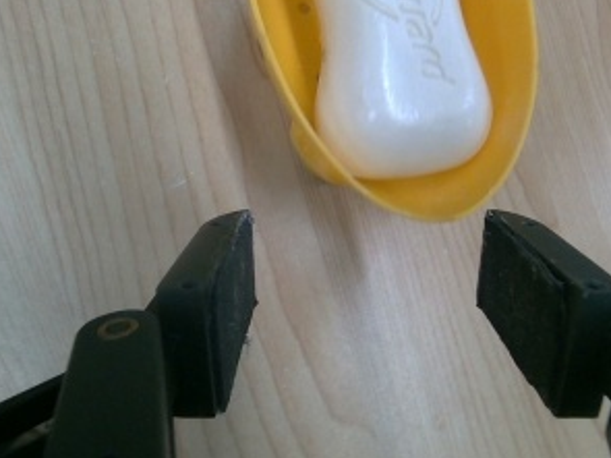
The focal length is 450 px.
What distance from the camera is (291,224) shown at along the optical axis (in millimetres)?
164

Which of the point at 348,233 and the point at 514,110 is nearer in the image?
the point at 514,110

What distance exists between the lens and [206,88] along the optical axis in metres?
0.163

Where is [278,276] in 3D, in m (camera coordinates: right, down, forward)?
(-0.009, 0.017, 0.163)

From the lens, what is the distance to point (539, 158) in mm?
177

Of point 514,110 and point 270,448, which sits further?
point 270,448

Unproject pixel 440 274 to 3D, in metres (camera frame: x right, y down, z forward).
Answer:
(0.052, 0.017, 0.170)

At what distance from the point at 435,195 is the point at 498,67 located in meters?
0.043

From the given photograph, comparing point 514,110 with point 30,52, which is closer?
point 514,110

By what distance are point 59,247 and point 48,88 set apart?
0.055m

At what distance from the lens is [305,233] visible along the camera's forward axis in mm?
165

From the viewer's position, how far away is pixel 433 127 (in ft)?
0.380

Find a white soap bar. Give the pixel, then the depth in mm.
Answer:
[402,71], 113 mm

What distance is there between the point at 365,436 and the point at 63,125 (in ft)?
0.501

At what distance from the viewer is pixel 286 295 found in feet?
0.534

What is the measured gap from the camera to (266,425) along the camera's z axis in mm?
160

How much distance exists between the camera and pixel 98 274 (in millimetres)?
156

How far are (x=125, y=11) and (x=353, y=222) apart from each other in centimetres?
11.0

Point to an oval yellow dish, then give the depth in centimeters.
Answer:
(504, 98), 12.5 centimeters
